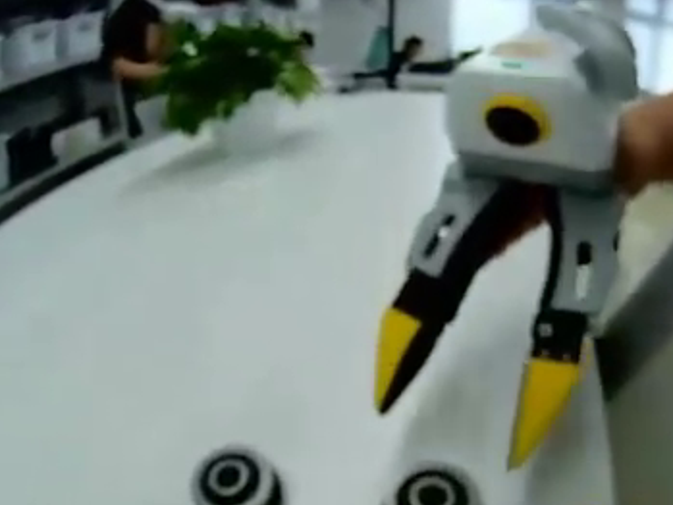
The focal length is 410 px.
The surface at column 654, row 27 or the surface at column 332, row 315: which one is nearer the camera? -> the surface at column 332, row 315
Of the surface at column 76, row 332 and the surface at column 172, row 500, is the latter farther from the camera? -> no
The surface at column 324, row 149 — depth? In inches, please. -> 30.9 inches
